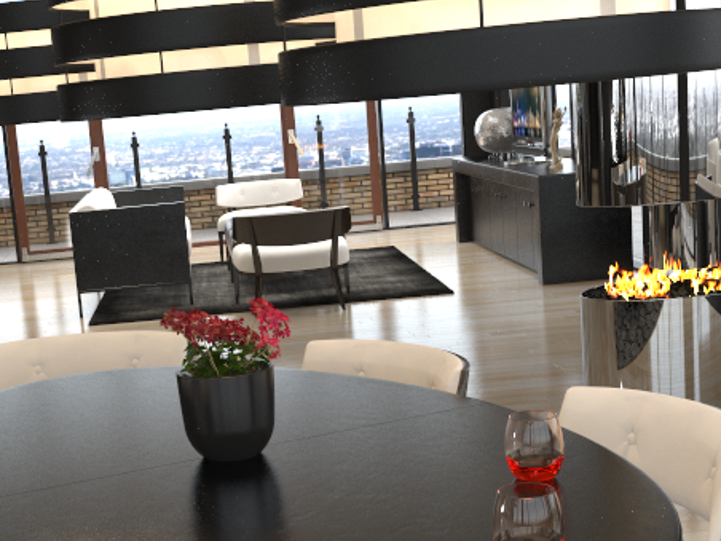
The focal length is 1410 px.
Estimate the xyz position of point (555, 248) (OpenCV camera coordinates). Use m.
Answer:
(1.31, -0.14, 9.74)

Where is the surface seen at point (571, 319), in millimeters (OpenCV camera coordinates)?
(1215, 293, 8329)

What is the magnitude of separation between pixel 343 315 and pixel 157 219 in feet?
5.32

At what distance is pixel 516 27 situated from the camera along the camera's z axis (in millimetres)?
1481

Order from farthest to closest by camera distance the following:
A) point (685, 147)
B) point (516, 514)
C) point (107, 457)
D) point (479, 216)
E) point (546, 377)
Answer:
point (479, 216), point (546, 377), point (685, 147), point (107, 457), point (516, 514)

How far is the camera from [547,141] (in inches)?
421

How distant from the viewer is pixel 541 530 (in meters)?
1.90

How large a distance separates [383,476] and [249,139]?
13.6 metres

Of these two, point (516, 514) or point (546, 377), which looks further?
point (546, 377)

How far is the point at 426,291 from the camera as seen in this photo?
9.77 meters

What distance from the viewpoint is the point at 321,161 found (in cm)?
1406

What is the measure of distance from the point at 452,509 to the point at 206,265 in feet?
33.3

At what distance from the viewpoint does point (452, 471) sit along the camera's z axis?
8.00 feet

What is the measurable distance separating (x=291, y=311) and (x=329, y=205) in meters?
4.81

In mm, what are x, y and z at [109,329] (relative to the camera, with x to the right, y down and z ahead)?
(-1660, 387, 9211)

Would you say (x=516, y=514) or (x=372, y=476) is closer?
(x=516, y=514)

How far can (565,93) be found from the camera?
1182 cm

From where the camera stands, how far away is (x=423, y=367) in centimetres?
338

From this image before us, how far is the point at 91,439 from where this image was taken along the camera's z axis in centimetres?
284

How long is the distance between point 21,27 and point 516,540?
171 cm

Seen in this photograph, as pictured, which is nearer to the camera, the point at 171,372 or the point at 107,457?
the point at 107,457

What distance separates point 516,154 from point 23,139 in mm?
4782

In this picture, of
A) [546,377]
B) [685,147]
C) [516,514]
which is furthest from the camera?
[546,377]
